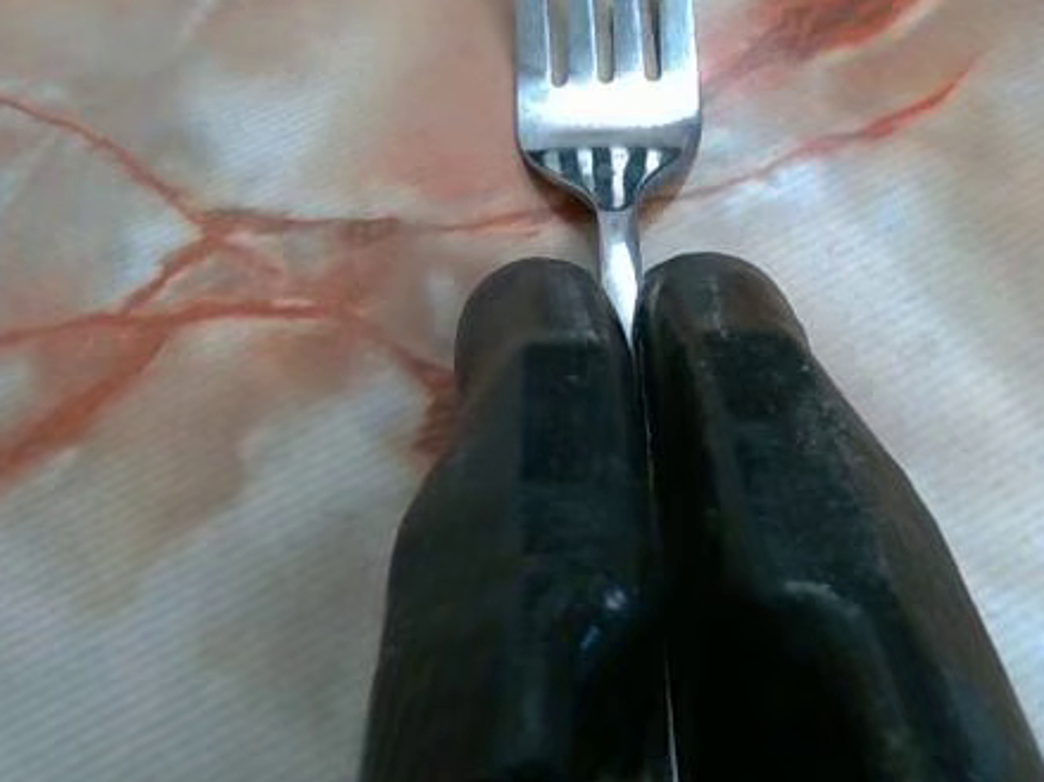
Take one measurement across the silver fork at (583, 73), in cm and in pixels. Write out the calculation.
True size ≈ 2.4 cm
Endpoints: (519, 73), (697, 73)
Size in the image = 697 − 519 = 178 px
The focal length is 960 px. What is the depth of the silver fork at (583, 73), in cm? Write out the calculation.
Depth = focal length × true size / size in the image = 960 × 2.4 / 178 = 12.9 cm
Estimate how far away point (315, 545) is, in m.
0.10
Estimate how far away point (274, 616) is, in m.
0.10
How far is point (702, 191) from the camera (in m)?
0.12
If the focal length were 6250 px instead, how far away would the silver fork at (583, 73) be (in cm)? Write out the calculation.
Depth = focal length × true size / size in the image = 6250 × 2.4 / 178 = 84.3 cm
